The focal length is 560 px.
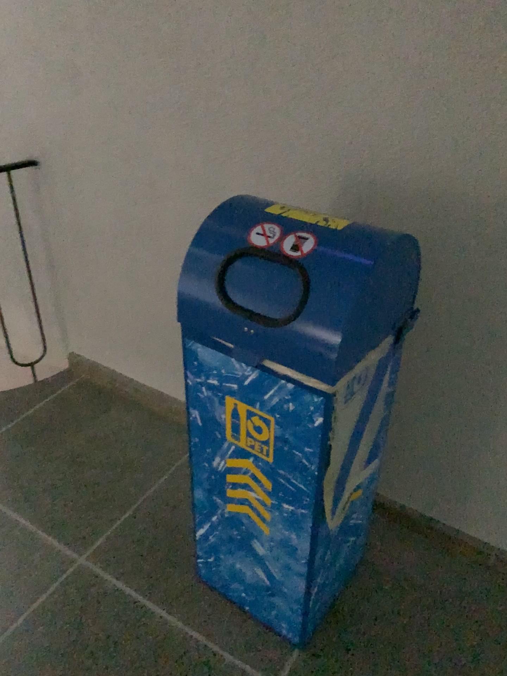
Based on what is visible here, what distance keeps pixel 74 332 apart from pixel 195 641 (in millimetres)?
1408

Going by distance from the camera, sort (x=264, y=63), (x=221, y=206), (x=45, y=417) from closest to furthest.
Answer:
(x=221, y=206)
(x=264, y=63)
(x=45, y=417)

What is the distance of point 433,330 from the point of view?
4.85 feet

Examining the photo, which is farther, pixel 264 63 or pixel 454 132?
pixel 264 63

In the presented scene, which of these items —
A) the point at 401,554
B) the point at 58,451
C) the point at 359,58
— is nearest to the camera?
the point at 359,58

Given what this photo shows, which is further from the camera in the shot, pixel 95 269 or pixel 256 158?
pixel 95 269

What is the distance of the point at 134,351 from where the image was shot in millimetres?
2248

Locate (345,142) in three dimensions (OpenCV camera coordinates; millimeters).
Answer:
(228, -460, 1372)

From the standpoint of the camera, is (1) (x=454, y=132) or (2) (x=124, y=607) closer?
(1) (x=454, y=132)

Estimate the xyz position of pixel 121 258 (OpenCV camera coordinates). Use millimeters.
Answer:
(-474, -260, 2031)

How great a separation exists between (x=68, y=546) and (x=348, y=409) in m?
1.09

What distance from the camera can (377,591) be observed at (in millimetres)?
1618

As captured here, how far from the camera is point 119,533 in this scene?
1767mm

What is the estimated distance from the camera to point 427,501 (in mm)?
1754

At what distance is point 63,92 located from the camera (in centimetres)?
183

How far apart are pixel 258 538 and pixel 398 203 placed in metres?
0.88

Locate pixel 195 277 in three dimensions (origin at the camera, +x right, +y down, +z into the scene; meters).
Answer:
(-0.11, -0.11, 1.11)

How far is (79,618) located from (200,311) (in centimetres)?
99

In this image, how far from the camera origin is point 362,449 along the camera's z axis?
4.33ft

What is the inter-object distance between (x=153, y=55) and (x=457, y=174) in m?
0.90

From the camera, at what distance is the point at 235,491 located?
4.41ft

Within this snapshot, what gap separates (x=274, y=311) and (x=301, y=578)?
2.26 ft

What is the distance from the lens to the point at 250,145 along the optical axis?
1.52 meters
